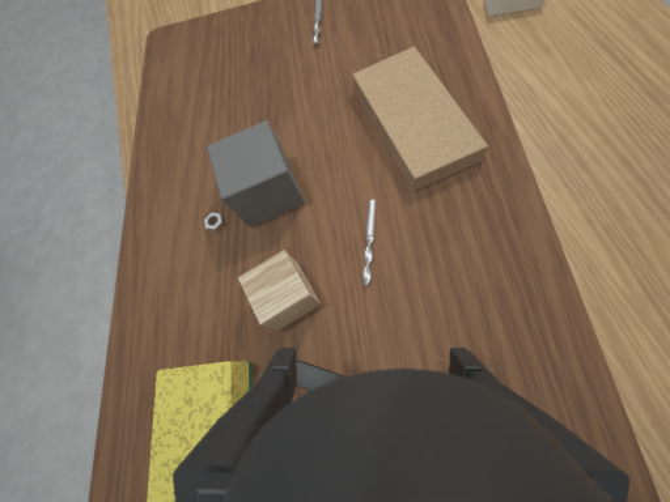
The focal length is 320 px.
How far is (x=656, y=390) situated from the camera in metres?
0.213

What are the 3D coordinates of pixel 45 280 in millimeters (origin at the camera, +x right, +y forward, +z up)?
(-1133, 1258, -115)

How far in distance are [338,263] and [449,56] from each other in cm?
24.6

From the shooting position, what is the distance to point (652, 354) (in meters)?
0.219

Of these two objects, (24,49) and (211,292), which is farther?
(24,49)

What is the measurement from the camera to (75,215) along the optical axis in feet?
4.403

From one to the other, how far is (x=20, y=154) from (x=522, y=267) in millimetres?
2120

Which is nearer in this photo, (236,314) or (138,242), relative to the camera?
(236,314)

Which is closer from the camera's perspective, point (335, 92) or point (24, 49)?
point (335, 92)

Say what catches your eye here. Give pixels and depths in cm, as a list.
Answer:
- nut (212, 220): 30.9 cm
- block (279, 292): 23.4 cm
- USB stick (313, 375): 24.1 cm
- sponge (189, 415): 21.8 cm
- box (418, 119): 28.6 cm

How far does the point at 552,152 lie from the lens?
0.279 m

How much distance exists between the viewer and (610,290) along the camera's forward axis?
0.236 meters

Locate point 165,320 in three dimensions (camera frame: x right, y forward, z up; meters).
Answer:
(-0.151, 0.286, -0.062)

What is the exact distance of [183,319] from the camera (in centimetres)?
28.4

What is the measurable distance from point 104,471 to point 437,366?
0.893 ft

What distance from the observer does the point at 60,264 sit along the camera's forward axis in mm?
1270

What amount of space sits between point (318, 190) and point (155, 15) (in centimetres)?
37.4

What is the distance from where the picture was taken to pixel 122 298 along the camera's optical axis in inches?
11.84
